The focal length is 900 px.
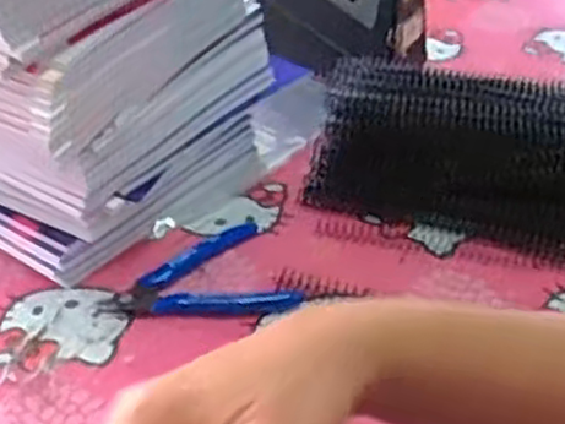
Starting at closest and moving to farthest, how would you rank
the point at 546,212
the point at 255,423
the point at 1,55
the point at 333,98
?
the point at 255,423, the point at 1,55, the point at 546,212, the point at 333,98

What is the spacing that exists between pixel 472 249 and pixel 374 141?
105 millimetres

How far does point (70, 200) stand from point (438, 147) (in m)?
0.258

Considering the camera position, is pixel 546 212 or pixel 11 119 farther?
pixel 546 212

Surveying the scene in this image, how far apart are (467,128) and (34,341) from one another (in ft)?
1.080

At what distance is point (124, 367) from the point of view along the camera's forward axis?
532 mm

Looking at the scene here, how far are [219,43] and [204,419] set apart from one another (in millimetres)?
389

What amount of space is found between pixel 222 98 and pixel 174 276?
0.138 metres

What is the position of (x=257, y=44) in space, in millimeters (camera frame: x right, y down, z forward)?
(-18, -123, 661)

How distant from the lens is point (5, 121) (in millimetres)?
517

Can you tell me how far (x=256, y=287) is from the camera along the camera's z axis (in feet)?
1.925

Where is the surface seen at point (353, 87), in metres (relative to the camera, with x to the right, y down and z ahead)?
(0.055, -0.096, 0.693)

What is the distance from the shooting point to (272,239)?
63.0 centimetres

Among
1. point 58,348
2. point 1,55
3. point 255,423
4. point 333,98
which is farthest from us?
point 333,98

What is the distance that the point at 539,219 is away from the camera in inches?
24.21

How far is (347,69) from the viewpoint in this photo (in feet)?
2.407

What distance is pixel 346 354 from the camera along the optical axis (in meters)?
0.307

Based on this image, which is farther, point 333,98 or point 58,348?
point 333,98

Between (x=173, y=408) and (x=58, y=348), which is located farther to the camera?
(x=58, y=348)

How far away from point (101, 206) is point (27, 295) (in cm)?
8.0

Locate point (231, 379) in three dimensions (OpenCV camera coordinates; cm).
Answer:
(-1.6, 5.3, 28.7)

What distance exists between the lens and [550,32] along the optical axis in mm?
879

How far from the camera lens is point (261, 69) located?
668mm
